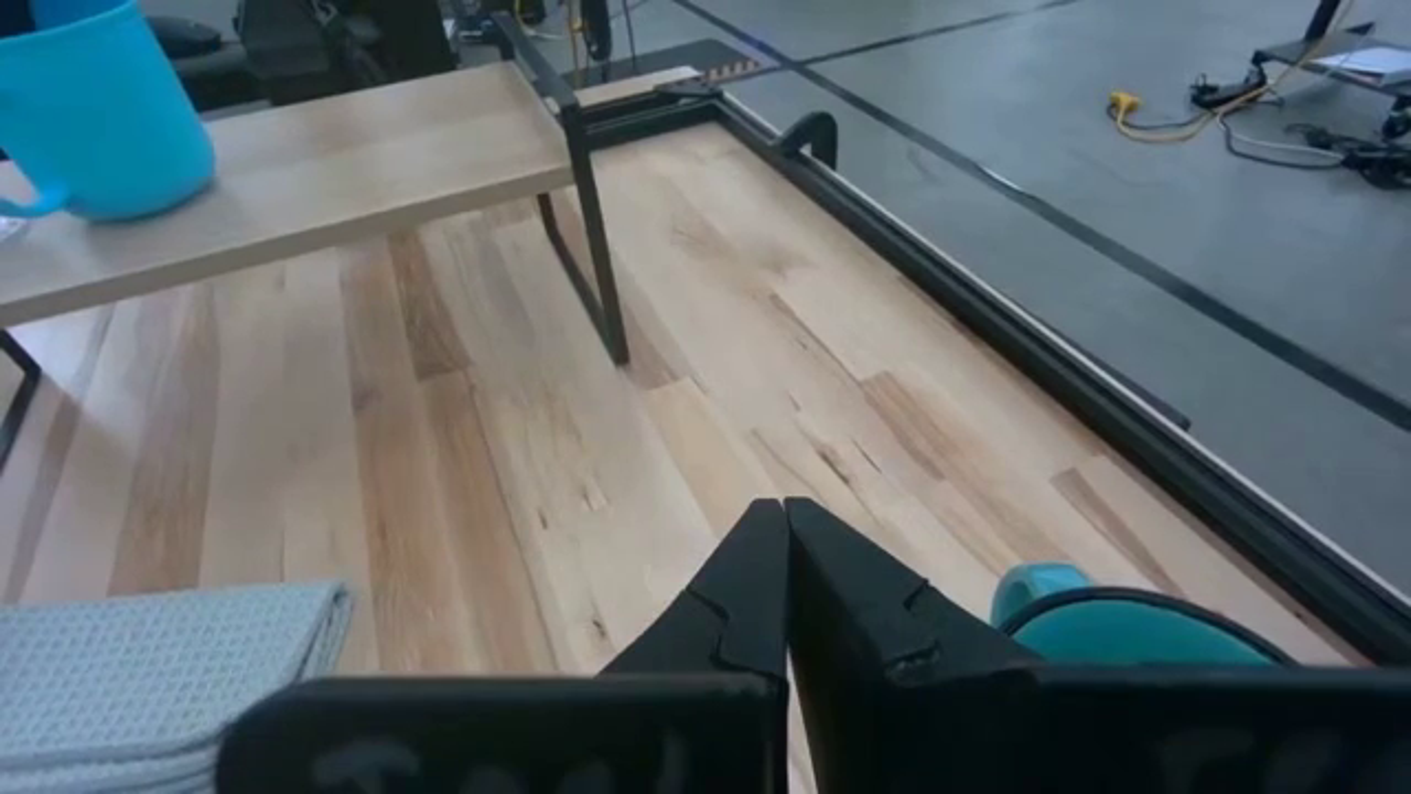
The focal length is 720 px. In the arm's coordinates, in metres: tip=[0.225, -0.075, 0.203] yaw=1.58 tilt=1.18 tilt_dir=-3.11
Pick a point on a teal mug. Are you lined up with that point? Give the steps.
Teal mug: pixel (1125, 625)
Spot straight below the gripper: below the picture
Error right in the picture ~ 0.123 m
Error up in the picture ~ 0.054 m
Picture right, in the arm's axes = (cos(yaw), sin(yaw)) = (cos(1.58), sin(1.58)) = (-0.009, 1.000)
Picture up, in the arm's axes = (-sin(yaw), cos(yaw)) = (-1.000, -0.009)
Move = error right * picture right + error up * picture up = 0.123 * (-0.009, 1.000) + 0.054 * (-1.000, -0.009) = (-0.055, 0.123) m
Goal = tip + move = (0.225, -0.075) + (-0.055, 0.123) = (0.170, 0.048) m
Distance to move = sqrt((-0.055)**2 + 0.123**2) = 0.135 m
Lined up (within 0.02 m)? 0.135 >= 0.02, so no
